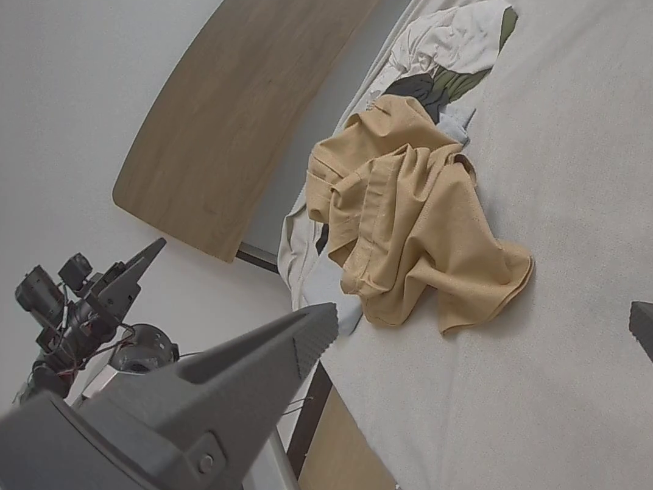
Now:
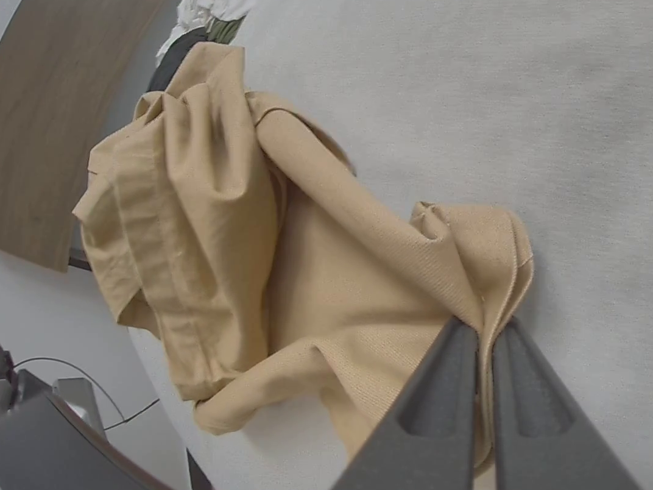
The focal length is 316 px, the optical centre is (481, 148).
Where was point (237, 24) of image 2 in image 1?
[474, 78]
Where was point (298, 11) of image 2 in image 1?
[573, 85]
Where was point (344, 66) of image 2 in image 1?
out of view
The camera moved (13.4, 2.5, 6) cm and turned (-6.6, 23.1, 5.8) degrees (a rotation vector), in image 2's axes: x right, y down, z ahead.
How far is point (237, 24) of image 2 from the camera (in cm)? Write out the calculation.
In image 1: (474, 78)
Lens distortion: too large to triangulate
Estimated depth ≈ 36.0 cm
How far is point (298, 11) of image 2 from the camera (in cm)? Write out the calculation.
In image 1: (573, 85)
Lens distortion: too large to triangulate
Estimated depth ≈ 26.7 cm
